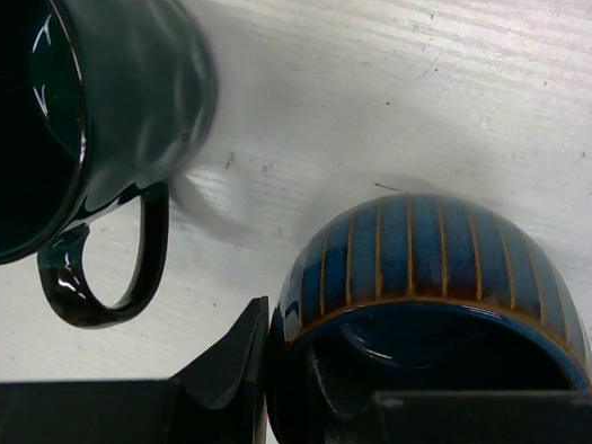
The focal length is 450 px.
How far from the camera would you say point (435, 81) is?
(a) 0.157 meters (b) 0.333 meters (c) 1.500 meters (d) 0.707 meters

a

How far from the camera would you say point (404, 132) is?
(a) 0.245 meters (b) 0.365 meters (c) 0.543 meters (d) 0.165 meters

d

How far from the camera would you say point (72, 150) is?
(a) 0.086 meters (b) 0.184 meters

b

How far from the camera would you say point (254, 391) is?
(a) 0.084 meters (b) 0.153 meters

a

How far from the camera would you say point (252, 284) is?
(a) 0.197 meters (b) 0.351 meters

a

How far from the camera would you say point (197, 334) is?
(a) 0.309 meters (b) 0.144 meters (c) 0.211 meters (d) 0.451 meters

c

